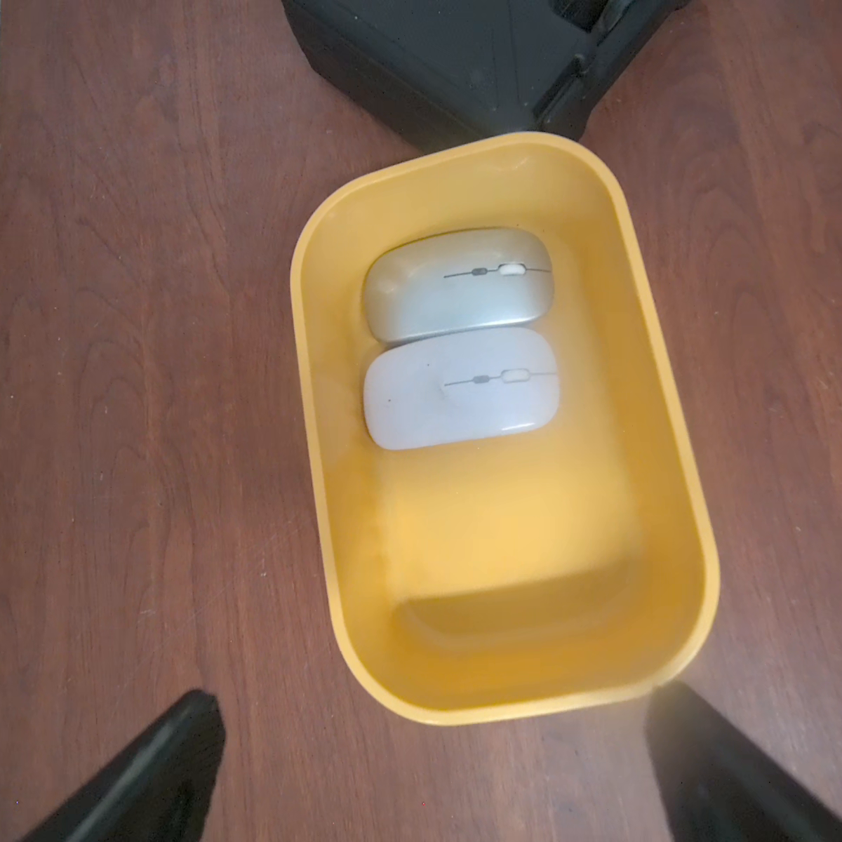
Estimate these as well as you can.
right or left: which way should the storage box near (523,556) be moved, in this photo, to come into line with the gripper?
Left.
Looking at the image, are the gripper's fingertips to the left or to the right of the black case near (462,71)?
Left.
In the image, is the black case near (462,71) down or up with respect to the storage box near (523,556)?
Up.
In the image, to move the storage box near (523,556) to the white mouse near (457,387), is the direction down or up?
Up.
